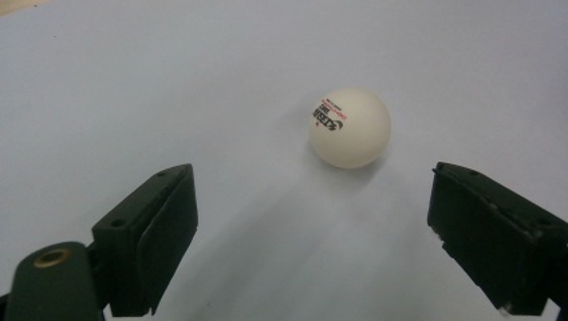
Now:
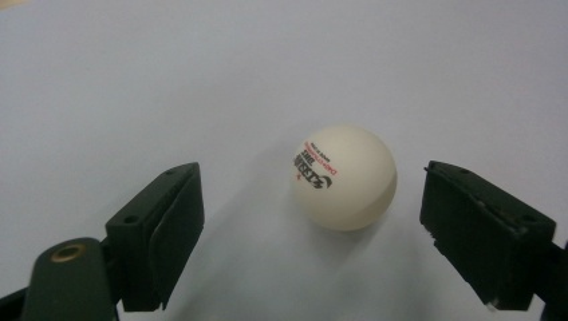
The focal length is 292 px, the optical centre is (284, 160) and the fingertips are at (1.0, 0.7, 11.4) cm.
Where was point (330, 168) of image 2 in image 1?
[341, 114]
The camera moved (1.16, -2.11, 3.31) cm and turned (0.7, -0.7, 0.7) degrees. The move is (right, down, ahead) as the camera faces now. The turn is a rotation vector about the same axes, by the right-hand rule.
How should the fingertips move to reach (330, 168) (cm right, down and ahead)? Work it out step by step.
Same point in image 1: (341, 114)
Lens distortion: small
Without the rotation = (341, 114) rotated by (-0.7, 0.7, -0.7) degrees = (344, 117)
Parallax in y = 117 - 168 = -51 px
Pixels from centre = 117 - 160 = -43 px
Depth = (focal length × move down - pixels from centre × move ahead) / parallax = (292 × (-2.11) - (-43) × 3.31) / (-51) = (-616.12 - (-142.33)) / (-51) = -473.79 / (-51) = 9.3 cm
Right of the camera = (x - centre x) × depth / focal length = (330 - 284) × 9.3 / 292 = 1.5 cm
Down from the camera = (y - centre y) × depth / focal length = (168 - 160) × 9.3 / 292 = 0.3 cm
Offset = (right, down, depth) - fingertips = (1.5, 0.3, 9.3) - (1.0, 0.7, 11.4) = (0.5, -0.4, -2.1) cm
Would closing now pinch that exact spot? maybe
